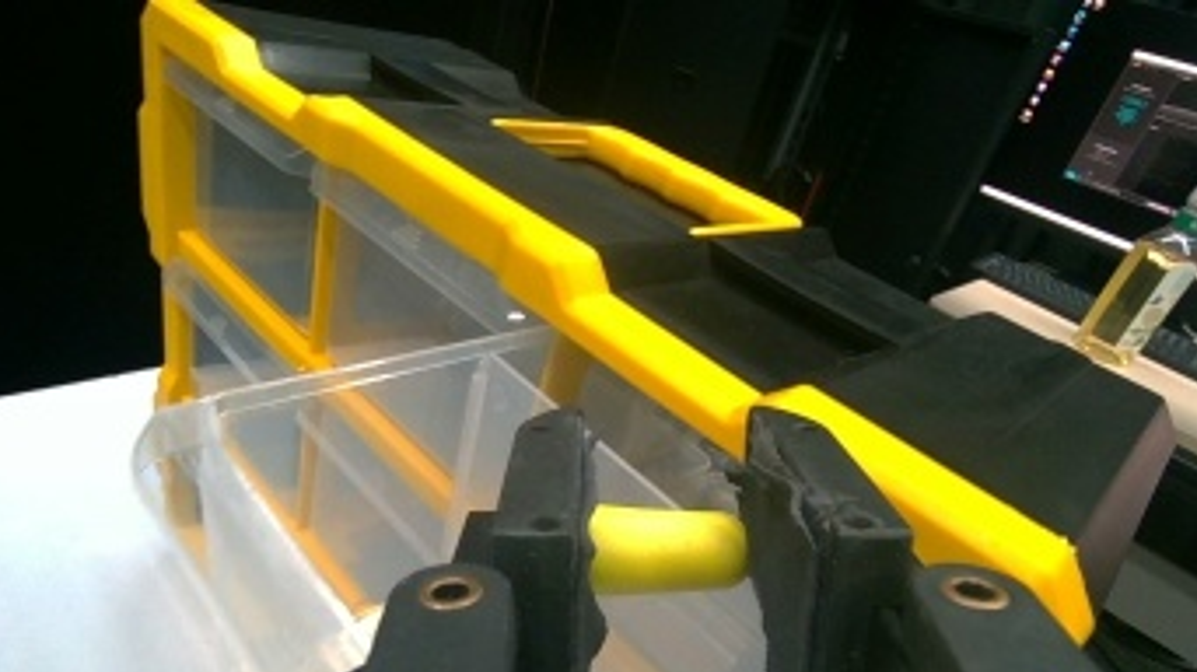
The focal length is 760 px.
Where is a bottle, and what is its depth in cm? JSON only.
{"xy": [1160, 267], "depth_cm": 105.1}
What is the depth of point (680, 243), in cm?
22.7
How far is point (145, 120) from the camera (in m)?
0.338
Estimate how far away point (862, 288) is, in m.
0.252
